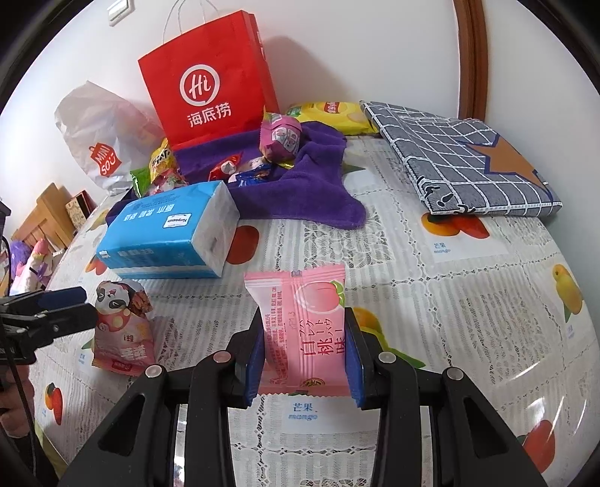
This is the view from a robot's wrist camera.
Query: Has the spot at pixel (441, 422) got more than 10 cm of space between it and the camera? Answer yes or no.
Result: no
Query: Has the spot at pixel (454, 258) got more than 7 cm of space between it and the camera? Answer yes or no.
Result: yes
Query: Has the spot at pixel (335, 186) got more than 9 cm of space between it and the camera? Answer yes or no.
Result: yes
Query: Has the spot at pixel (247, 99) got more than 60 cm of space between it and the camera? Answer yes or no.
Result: no
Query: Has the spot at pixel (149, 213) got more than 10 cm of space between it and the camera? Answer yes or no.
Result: yes
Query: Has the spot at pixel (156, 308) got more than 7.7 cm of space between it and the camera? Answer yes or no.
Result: yes
